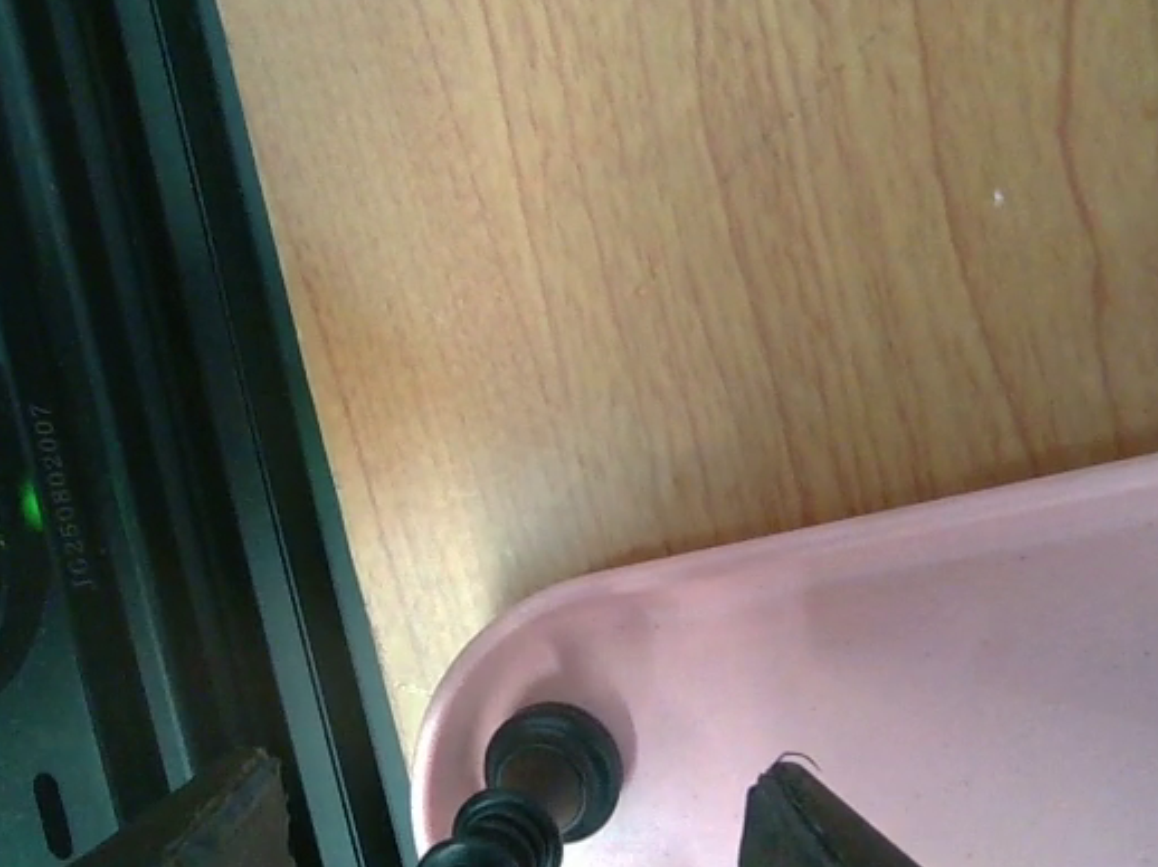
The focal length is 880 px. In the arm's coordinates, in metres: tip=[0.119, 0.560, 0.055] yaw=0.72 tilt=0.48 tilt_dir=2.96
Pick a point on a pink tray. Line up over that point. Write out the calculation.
Pink tray: pixel (995, 664)
Where the gripper would land: (540, 782)
Offset right in the picture ~ 0.051 m
Offset up in the picture ~ 0.011 m
Picture right, in the arm's axes = (cos(yaw), sin(yaw)) = (cos(0.72), sin(0.72)) = (0.752, 0.659)
Picture up, in the arm's axes = (-sin(yaw), cos(yaw)) = (-0.659, 0.752)
Move = offset right * picture right + offset up * picture up = 0.051 * (0.752, 0.659) + 0.011 * (-0.659, 0.752) = (0.031, 0.042) m
New position = tip + move = (0.119, 0.560) + (0.031, 0.042) = (0.150, 0.602) m
Distance to move = sqrt(0.031**2 + 0.042**2) = 0.052 m
Lined up already (within 0.02 m)? 0.052 >= 0.02, so no
